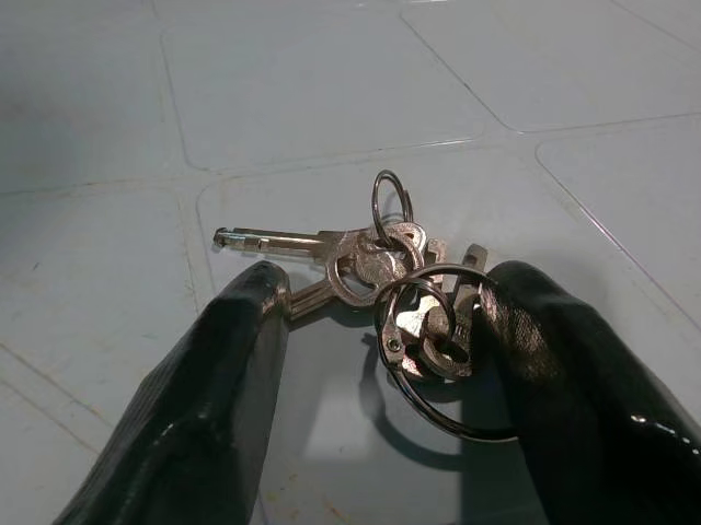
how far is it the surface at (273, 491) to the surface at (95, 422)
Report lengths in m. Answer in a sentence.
The direct distance between the surface at (273, 491) and the surface at (95, 422) works out to 0.042 meters.
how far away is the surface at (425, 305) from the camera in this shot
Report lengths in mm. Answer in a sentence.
The surface at (425, 305) is at a depth of 103 millimeters.
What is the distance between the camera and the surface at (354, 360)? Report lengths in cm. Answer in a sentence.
The range from the camera to the surface at (354, 360) is 10.4 centimeters.
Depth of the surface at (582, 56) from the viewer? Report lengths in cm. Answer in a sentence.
Looking through the camera, the surface at (582, 56) is about 19.8 centimeters away.
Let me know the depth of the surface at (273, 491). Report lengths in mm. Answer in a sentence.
In camera coordinates, the surface at (273, 491) has a depth of 87 millimeters.
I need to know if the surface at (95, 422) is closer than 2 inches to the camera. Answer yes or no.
no
